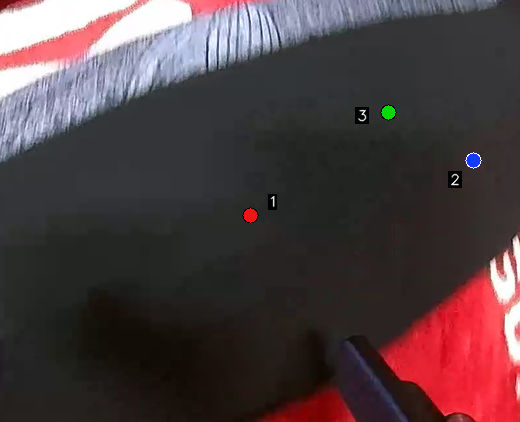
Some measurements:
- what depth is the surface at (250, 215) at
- around 0.153 metres
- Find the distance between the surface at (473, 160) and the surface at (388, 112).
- around 0.053 metres
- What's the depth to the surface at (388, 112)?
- around 0.177 metres
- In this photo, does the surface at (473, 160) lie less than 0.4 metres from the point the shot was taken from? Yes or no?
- yes
